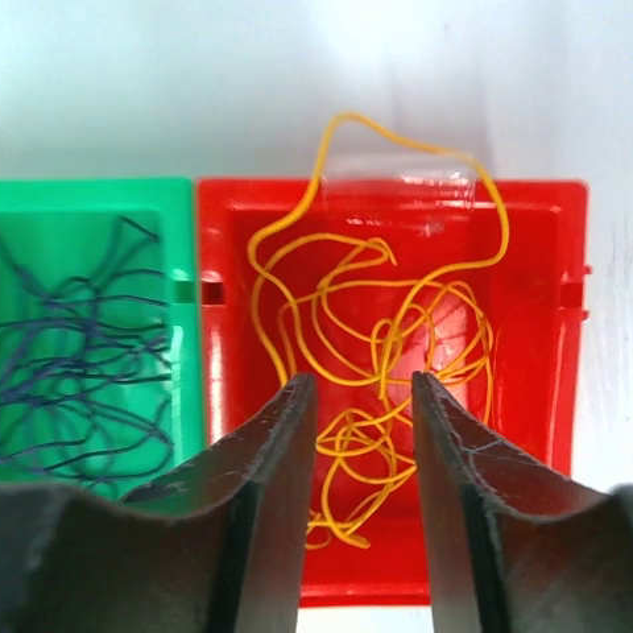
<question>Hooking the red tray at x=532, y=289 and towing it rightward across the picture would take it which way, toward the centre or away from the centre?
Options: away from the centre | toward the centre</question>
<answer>away from the centre</answer>
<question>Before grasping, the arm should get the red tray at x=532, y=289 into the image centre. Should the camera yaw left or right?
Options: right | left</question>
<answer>right</answer>
